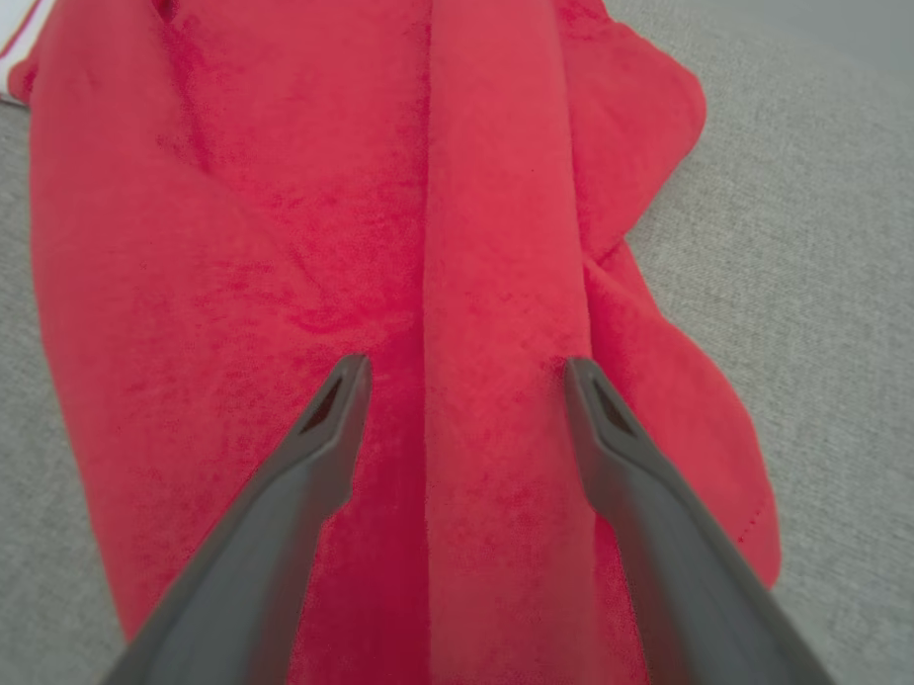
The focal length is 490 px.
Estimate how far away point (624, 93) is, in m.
0.159
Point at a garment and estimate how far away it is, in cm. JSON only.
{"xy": [353, 159], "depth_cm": 15.6}
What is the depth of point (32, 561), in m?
0.113
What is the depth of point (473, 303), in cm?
11.7
